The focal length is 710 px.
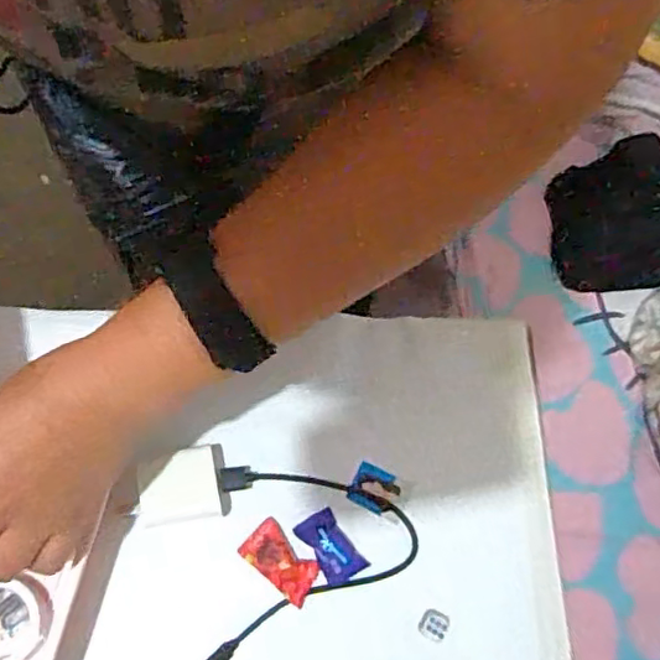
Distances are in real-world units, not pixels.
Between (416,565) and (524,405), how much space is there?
12.9 centimetres

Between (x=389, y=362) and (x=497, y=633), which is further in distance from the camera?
(x=389, y=362)

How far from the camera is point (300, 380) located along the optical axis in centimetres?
47.6

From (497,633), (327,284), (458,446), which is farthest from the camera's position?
(458,446)

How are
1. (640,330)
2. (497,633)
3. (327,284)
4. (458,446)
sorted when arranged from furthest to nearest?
(640,330) → (458,446) → (497,633) → (327,284)

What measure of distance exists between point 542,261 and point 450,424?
472 millimetres

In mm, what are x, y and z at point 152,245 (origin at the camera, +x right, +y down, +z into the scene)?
(-89, -41, 337)

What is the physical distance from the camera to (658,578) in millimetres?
746

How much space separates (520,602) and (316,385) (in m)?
0.177

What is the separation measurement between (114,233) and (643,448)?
0.657 m

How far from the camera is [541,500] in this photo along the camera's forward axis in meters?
0.474

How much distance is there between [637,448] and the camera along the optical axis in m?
0.803

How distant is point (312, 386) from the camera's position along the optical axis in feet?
1.562

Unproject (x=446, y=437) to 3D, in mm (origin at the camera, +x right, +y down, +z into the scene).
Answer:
(71, 71, 478)

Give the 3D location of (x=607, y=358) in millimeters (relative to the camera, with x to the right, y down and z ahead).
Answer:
(297, 32, 840)

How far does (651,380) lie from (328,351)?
487 millimetres

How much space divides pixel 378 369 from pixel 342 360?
0.081 ft

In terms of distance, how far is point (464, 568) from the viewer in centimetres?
44.8

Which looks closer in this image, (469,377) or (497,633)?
(497,633)

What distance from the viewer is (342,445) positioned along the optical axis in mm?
468

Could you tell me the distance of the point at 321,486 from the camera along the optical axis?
458 millimetres

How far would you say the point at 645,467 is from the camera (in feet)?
2.615

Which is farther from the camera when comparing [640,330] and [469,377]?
[640,330]
